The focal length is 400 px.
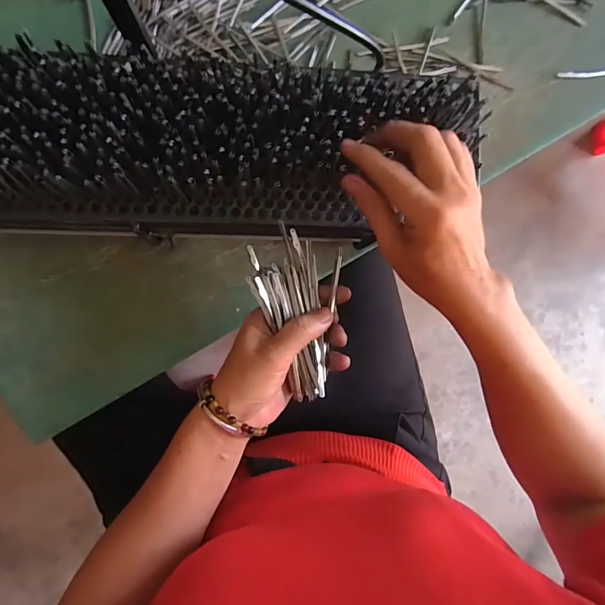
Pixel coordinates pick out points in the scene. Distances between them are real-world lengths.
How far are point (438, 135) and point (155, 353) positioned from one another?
342 mm

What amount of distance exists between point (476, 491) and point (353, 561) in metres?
0.97

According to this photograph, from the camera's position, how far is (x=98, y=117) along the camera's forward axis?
0.30 m

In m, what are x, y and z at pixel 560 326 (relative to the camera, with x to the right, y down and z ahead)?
(0.727, 0.067, 1.117)

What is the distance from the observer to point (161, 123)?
11.87 inches

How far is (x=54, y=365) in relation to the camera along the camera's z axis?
42.6 cm

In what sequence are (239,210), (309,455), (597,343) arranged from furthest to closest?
(597,343), (309,455), (239,210)

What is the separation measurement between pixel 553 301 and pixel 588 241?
0.726 ft

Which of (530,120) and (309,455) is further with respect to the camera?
(530,120)

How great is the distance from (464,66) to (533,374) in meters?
0.36

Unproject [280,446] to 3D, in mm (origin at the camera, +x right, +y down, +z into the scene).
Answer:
(-23, 152, 416)

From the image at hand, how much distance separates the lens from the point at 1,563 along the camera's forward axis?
1.06 m

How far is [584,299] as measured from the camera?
1.10 m

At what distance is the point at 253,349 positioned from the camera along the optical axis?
11.91 inches

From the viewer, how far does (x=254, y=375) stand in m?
0.29

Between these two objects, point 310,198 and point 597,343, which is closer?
point 310,198

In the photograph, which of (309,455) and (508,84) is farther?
(508,84)

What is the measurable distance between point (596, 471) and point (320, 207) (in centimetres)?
29.8

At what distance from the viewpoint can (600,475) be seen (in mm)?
296

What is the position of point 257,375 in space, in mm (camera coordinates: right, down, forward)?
(-34, 54, 293)

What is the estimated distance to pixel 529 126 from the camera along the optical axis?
1.521 feet

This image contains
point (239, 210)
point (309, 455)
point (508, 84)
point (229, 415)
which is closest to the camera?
point (229, 415)

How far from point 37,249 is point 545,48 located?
61.2 centimetres
